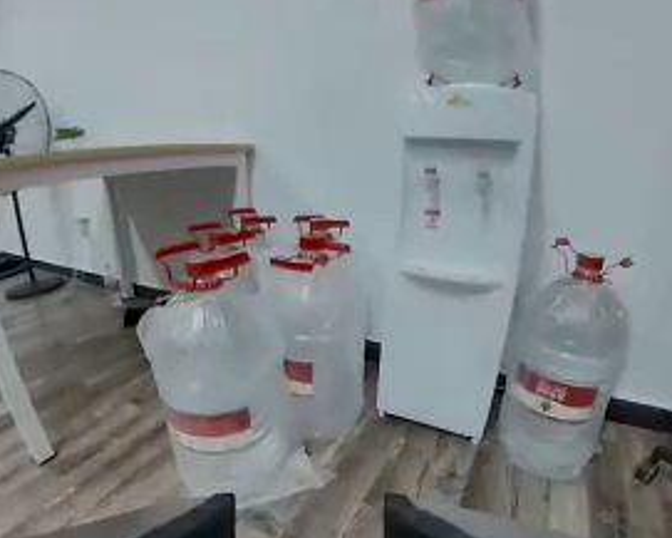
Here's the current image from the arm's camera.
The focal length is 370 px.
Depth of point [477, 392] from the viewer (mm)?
It's 845 millimetres away.
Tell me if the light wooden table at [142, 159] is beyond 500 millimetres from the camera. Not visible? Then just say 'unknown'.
Yes.
